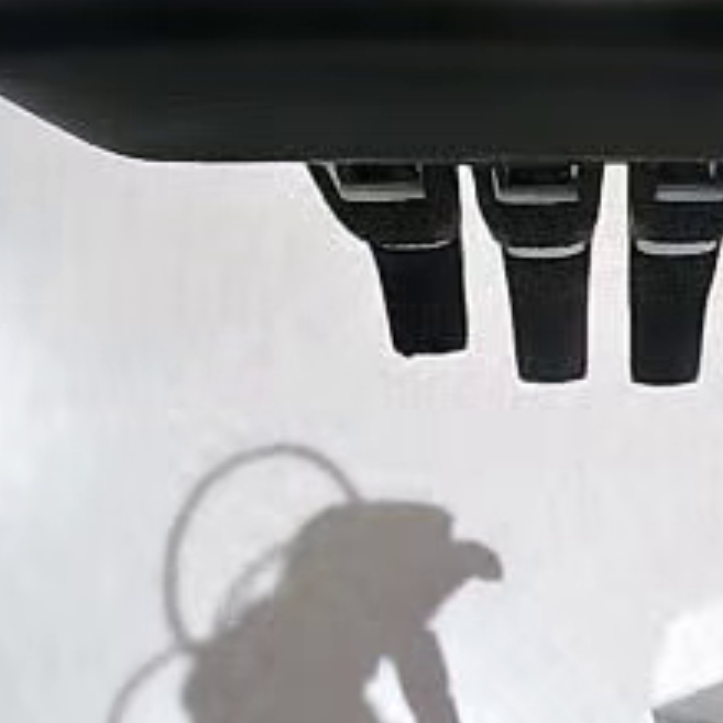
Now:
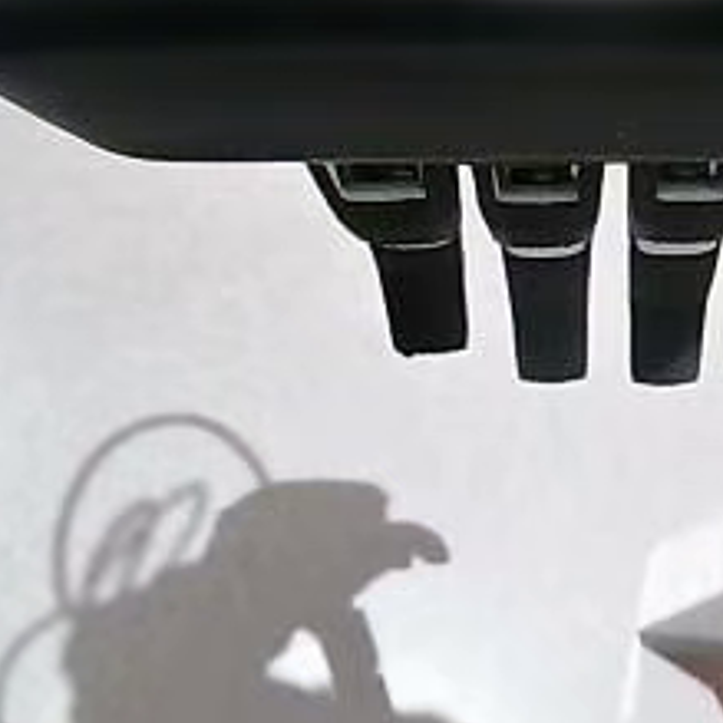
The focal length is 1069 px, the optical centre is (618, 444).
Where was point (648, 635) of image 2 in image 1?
[662, 714]
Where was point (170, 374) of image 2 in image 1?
[193, 407]
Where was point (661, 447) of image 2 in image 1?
[694, 514]
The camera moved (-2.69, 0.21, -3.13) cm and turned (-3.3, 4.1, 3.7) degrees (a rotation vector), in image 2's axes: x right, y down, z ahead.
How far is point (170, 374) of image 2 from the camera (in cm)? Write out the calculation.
Match in image 1: (193, 407)
Lens distortion: small
With the camera's turn undone = (193, 407) rotated by (3.3, -4.1, -3.7) degrees = (97, 374)
Shift in x = 97 - 170 = -73 px
Pixels from centre = 97 - 618 = -521 px
Depth = (focal length · move right - pixels from centre · move ahead) / shift = (1069 · (-2.69) - (-521) · (-3.13)) / (-73) = (-2875.61 - 1630.73) / (-73) = -4506.34 / (-73) = 61.7 cm
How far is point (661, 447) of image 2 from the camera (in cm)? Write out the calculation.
Match in image 1: (694, 514)
Lens distortion: small
With the camera's turn undone = (694, 514) rotated by (3.3, -4.1, -3.7) degrees = (620, 450)
Shift in x = 620 - 661 = -41 px
Pixels from centre = 620 - 618 = 2 px
Depth = (focal length · move right - pixels from centre · move ahead) / shift = (1069 · (-2.69) - 2 · (-3.13)) / (-41) = (-2875.61 - (-6.26)) / (-41) = -2869.35 / (-41) = 70.0 cm
